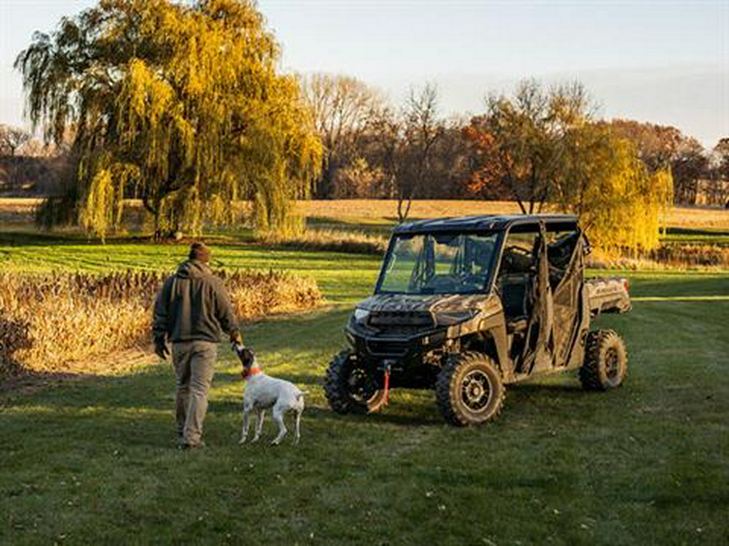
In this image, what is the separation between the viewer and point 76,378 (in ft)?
41.9

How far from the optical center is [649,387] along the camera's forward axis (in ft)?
38.1

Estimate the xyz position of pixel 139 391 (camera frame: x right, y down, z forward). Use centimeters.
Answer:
(-307, 161, 1173)

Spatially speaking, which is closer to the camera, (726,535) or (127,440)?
(726,535)

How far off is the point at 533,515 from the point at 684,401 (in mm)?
5073

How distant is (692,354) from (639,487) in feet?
26.6

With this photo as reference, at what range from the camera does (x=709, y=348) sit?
15.4m

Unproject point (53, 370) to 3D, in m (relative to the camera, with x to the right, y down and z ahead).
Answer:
(-4.79, 1.50, 13.26)

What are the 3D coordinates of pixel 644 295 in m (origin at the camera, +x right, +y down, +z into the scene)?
(9.30, 0.75, 28.58)

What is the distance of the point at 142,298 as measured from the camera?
18.0 meters

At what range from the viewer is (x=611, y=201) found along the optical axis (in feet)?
158

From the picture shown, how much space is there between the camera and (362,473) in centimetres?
761

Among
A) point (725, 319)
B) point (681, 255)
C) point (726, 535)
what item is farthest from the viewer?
point (681, 255)

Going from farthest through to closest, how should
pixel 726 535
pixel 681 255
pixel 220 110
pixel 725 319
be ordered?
pixel 681 255 > pixel 220 110 > pixel 725 319 > pixel 726 535

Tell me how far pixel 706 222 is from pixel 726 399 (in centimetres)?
7328

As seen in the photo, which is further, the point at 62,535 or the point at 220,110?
the point at 220,110

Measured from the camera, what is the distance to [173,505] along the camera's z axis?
21.9ft

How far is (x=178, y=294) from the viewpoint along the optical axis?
8.59 meters

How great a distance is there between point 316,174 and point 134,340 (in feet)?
95.7

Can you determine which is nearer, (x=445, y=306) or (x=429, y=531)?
(x=429, y=531)

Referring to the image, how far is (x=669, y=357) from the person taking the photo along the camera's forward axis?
563 inches

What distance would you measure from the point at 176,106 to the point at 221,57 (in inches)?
141

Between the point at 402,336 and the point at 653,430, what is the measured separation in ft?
9.33
